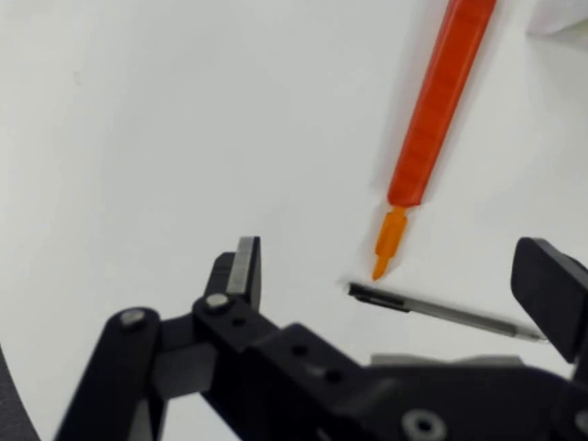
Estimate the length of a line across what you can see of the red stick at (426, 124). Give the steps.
Actual size ~ 2.2 cm
Endpoints: (411, 119), (446, 132)
Size in the image = sqrt((446 - 411)**2 + (132 - 119)**2) = 37 px
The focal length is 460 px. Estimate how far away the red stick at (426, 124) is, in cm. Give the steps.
Distance from the camera = focal length * actual size / size in the image = 460 * 2.2 / 37 = 27.4 cm
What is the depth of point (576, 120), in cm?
26.8
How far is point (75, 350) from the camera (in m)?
0.396
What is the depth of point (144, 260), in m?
0.347
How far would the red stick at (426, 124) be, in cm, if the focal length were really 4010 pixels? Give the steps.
Distance from the camera = focal length * actual size / size in the image = 4010 * 2.2 / 37 = 238.4 cm
